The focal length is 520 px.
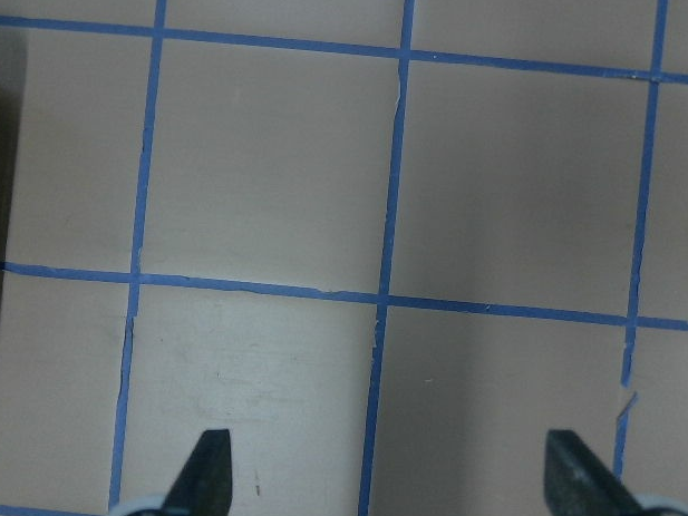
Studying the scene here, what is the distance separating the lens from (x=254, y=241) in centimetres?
49.8

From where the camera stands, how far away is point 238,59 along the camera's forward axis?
49.9 centimetres

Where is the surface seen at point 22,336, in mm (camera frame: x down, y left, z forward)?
(75, 310, 498)

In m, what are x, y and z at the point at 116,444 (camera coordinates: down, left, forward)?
(0.179, 0.219, 0.497)

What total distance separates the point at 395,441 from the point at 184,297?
0.25 meters

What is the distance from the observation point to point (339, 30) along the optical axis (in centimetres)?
49.9

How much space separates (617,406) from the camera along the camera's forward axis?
0.50m

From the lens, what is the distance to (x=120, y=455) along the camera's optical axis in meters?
0.50

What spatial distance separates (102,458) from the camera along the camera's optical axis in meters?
0.50

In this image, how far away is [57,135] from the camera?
0.50 metres

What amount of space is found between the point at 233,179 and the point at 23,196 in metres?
0.20

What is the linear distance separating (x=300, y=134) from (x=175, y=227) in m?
0.15

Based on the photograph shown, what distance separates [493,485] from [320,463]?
16.7cm

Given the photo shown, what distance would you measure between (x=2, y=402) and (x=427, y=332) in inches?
16.35

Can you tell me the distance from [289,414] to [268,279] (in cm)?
13.1

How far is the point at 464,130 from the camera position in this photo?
19.62 inches

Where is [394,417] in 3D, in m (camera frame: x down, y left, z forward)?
(0.153, -0.048, 0.497)

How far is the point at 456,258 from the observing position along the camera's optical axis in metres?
0.50
